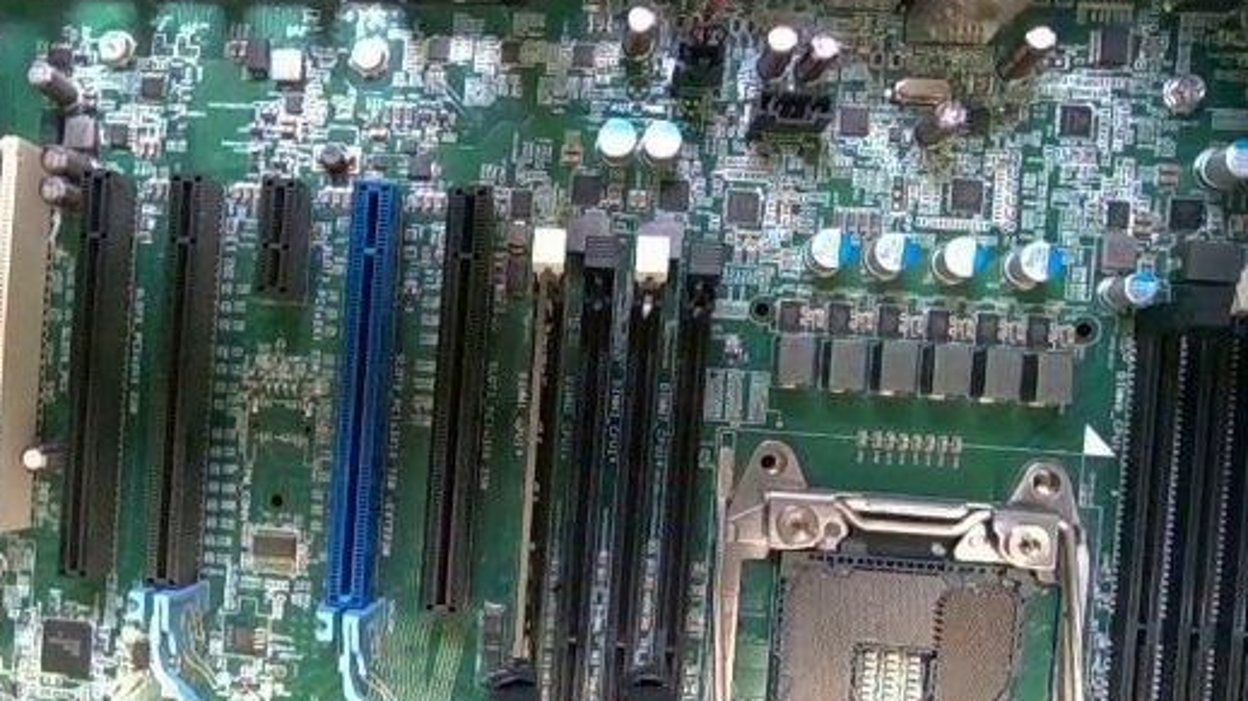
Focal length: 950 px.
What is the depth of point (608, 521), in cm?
20.5
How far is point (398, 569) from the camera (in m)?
0.21
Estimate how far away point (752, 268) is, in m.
0.20
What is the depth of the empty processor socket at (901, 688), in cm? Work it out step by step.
True size ≈ 4.8 cm
Edges: (774, 679), (1007, 697)
Size in pixels = √((1007 − 774)² + (697 − 679)²) = 234 px
Depth = focal length × true size / size in pixels = 950 × 4.8 / 234 = 19.5 cm
